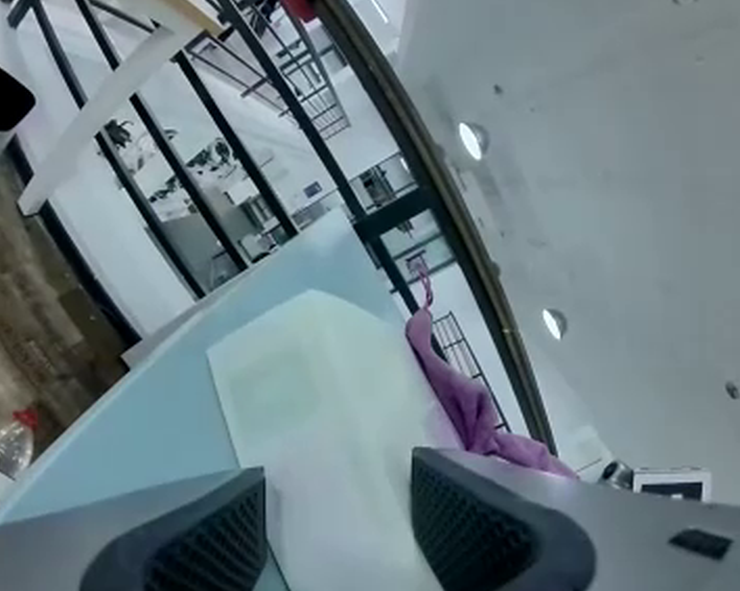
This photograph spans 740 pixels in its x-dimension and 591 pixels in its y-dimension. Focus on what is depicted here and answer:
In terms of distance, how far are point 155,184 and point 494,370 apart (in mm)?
6545

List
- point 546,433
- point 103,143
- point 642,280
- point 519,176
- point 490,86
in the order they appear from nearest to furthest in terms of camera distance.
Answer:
1. point 103,143
2. point 546,433
3. point 642,280
4. point 490,86
5. point 519,176

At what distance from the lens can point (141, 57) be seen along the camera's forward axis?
485 mm

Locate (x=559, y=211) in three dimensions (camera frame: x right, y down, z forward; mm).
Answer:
(2725, -1202, 4171)

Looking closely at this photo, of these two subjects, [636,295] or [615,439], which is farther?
[615,439]

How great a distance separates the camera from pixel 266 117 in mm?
3567

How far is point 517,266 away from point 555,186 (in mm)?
2341

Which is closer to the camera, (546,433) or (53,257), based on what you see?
(53,257)

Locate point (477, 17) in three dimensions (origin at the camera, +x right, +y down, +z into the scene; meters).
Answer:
(1.350, -3.356, 3.049)

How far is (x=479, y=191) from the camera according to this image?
6034mm

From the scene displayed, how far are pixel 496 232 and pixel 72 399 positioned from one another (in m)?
6.760

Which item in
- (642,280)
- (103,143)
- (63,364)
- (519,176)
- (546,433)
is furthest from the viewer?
(519,176)

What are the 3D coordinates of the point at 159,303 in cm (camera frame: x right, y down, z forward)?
(-66.2, 2.5, 88.2)

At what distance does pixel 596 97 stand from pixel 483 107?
2.061m

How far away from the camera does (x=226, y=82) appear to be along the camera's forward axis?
8.348ft

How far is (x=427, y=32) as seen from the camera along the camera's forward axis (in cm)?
353.6

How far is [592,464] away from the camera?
4.308 meters

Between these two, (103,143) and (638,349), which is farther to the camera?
(638,349)

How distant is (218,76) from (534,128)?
12.408 ft

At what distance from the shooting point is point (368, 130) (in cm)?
669.2

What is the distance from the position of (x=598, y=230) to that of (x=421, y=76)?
12.852 feet

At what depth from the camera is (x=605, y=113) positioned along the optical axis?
8.486 ft

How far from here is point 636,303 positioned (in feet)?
11.212
